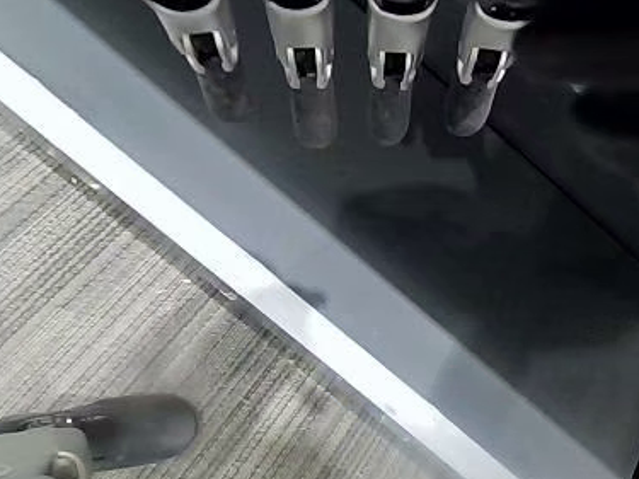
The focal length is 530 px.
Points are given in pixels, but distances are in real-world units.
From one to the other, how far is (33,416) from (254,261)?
0.258 metres

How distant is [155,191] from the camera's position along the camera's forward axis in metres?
0.391

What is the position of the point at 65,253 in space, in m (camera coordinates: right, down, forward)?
(-0.237, 0.013, 0.529)

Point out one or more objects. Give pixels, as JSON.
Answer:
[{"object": "dark bottom shelf board", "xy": [495, 258]}]

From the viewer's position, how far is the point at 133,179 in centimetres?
38.8

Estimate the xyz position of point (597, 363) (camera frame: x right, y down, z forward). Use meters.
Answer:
(0.261, 0.117, 0.481)

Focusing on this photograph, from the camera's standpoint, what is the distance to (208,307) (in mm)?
539

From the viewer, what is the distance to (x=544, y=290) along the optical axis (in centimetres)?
48.7

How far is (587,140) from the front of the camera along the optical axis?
68mm

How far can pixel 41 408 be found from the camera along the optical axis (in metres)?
0.495

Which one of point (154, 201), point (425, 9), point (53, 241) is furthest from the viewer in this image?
point (53, 241)

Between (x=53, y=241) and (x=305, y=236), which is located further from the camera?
(x=53, y=241)

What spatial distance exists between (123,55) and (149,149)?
74mm

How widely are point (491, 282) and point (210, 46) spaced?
1.275ft

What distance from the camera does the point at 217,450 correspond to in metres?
0.508

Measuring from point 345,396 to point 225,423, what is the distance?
4.59 inches

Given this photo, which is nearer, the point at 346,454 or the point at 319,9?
the point at 319,9

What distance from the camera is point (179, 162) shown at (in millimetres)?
401
